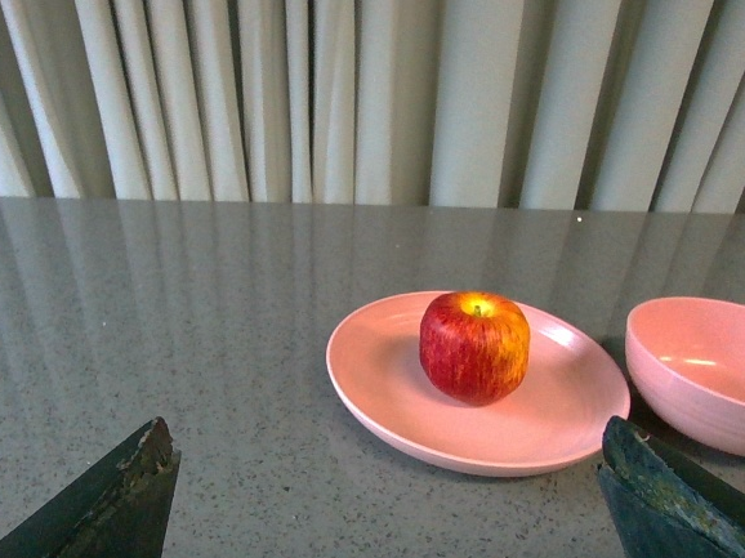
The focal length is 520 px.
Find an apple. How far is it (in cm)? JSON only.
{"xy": [474, 346], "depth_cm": 30.4}
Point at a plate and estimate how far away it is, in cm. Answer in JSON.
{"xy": [384, 388], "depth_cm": 35.0}
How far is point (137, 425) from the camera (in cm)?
32.0
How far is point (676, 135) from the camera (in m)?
0.671
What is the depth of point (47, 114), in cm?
66.2
